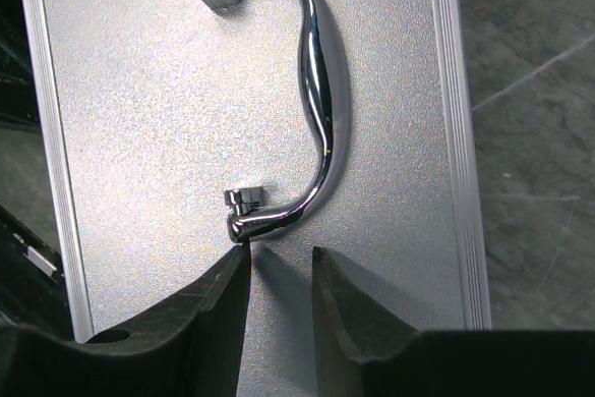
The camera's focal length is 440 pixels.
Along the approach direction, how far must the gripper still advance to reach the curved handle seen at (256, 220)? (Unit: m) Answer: 0.007 meters
